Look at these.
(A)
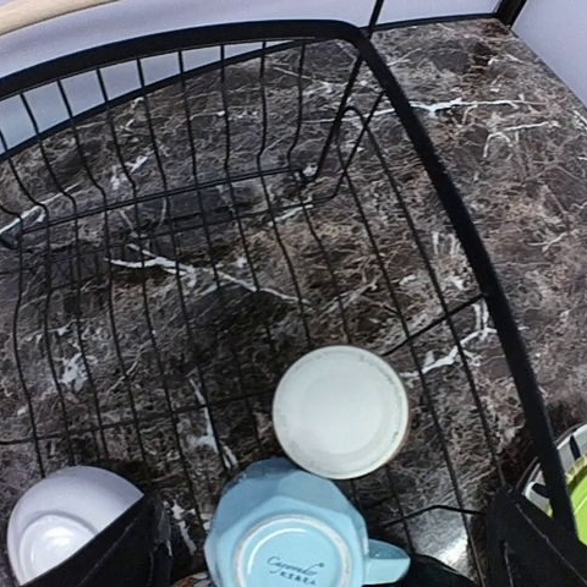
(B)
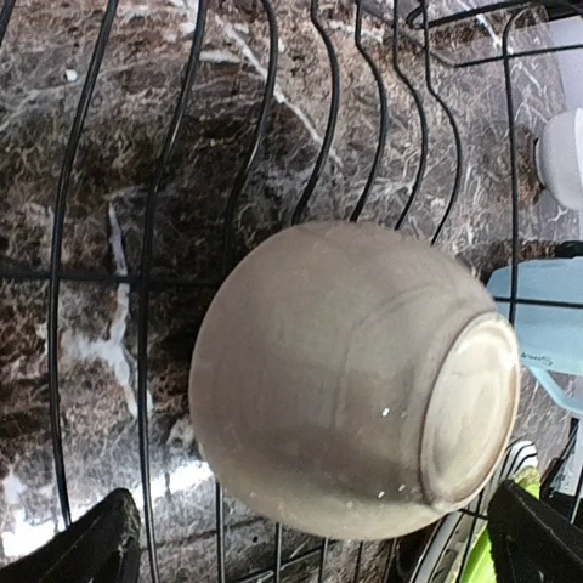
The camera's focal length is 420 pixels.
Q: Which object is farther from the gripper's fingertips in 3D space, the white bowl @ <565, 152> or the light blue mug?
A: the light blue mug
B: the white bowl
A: B: the white bowl
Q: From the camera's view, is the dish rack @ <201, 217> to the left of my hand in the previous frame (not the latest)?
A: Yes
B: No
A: A: Yes
